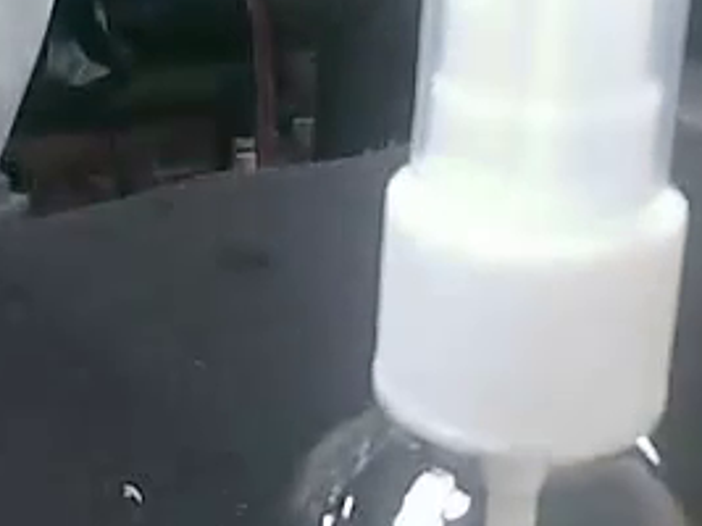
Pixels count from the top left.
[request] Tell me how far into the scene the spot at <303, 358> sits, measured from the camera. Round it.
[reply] Roughly 32 cm.
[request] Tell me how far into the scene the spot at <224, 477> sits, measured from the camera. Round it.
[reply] Roughly 27 cm.
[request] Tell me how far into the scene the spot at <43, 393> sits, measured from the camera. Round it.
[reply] Roughly 30 cm.
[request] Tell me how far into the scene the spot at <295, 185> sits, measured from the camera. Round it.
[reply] Roughly 44 cm.
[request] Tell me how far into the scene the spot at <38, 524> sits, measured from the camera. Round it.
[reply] Roughly 25 cm.
